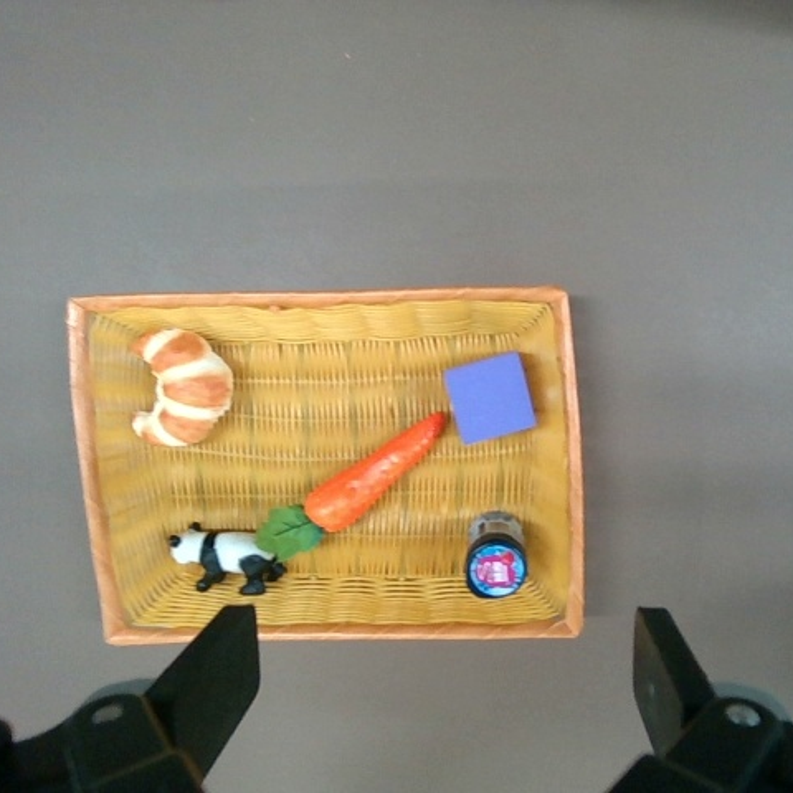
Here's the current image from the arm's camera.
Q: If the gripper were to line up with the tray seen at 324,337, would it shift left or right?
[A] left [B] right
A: A
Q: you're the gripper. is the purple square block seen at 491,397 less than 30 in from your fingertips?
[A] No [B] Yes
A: B
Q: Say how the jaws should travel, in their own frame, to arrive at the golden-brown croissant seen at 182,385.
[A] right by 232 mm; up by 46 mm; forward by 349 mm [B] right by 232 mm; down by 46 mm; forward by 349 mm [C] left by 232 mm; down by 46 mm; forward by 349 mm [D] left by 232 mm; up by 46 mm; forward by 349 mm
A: D
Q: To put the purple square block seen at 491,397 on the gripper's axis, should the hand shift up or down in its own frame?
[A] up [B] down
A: A
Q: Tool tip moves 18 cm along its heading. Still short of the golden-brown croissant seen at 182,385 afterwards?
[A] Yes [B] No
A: A
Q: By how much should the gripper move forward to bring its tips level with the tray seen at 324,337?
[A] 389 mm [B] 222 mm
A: A
